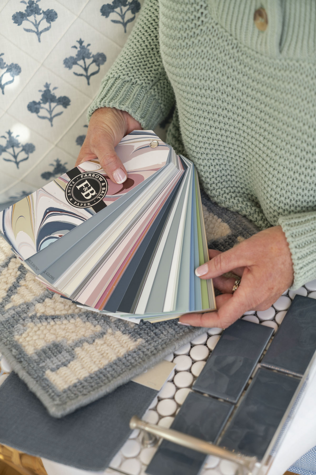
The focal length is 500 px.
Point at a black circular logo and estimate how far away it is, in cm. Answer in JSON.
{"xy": [86, 189], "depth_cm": 65.7}
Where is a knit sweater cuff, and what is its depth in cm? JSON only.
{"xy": [128, 100], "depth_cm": 74.5}
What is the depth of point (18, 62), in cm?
81.6
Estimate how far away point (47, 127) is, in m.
0.866
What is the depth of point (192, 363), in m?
0.580
